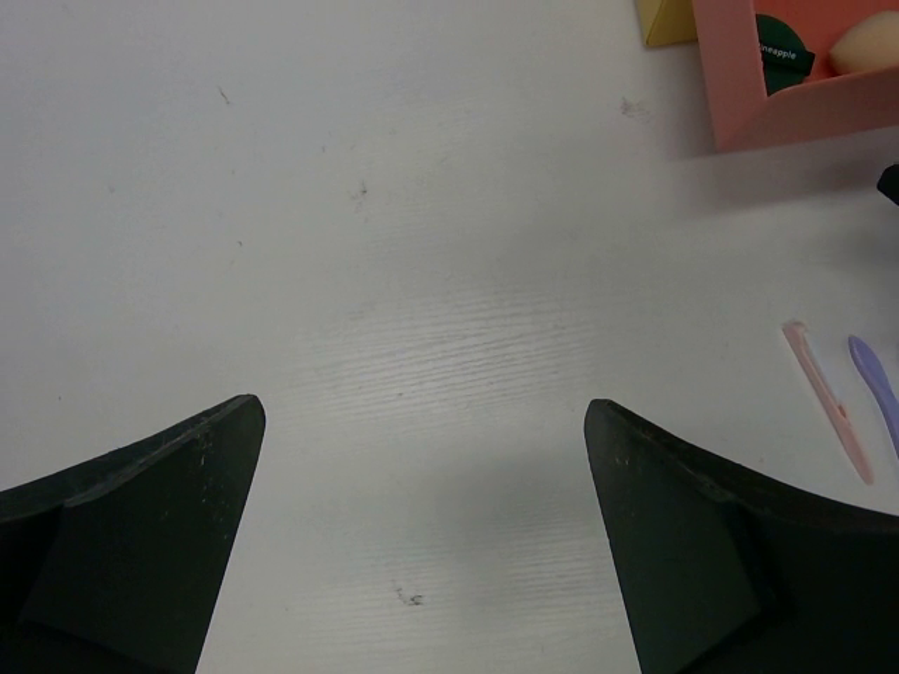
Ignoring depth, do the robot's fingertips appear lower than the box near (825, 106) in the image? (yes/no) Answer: yes
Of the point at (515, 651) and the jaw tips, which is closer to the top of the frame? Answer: the jaw tips
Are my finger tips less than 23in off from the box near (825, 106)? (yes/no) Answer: yes
